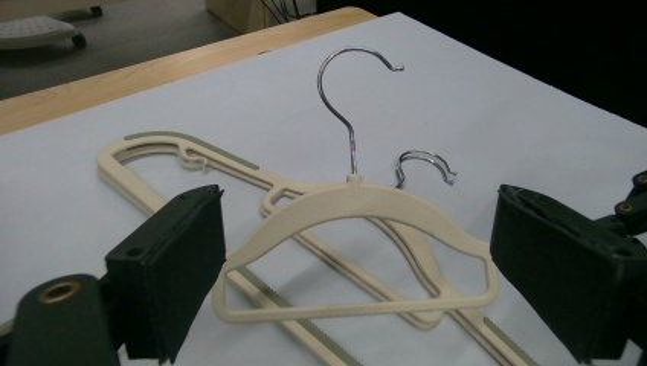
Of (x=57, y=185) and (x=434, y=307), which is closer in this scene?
(x=434, y=307)

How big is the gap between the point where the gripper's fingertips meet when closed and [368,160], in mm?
205

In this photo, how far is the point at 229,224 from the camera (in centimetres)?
25.3

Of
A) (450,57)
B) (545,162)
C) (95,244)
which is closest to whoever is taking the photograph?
(95,244)

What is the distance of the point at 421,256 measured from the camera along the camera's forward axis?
24.4 cm

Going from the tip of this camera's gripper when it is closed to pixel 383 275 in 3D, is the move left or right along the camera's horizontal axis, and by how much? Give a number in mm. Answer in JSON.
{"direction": "right", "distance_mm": 33}

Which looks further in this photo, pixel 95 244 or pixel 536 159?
pixel 536 159

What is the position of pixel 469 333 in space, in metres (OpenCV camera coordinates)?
(0.094, 0.098, 0.214)

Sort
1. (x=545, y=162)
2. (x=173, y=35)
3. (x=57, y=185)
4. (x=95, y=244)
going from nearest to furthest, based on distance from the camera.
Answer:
(x=95, y=244) → (x=57, y=185) → (x=545, y=162) → (x=173, y=35)

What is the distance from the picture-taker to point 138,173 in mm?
280

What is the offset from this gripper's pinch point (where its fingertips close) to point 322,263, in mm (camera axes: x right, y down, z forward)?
(-11, 50, 125)

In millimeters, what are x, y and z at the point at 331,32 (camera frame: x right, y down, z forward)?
(12, -222, 487)

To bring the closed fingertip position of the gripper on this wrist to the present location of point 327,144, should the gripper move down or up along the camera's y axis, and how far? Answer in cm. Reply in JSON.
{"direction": "up", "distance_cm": 4.6}

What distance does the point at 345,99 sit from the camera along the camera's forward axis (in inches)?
14.78

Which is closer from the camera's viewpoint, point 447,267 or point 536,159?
point 447,267

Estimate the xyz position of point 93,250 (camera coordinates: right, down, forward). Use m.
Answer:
(-0.160, 0.047, 0.229)

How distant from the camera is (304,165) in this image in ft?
0.991

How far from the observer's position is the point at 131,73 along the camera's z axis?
0.407 meters

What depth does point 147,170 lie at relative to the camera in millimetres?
282

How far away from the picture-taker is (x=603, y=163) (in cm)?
33.9

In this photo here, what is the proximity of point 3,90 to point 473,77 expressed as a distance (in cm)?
165.7

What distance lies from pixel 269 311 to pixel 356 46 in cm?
39.1

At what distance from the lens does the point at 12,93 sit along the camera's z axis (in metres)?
1.251

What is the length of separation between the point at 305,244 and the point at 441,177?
0.146 m

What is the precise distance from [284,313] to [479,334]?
0.127m

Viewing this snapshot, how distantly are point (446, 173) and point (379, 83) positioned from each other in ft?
0.508

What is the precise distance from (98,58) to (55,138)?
4.872ft
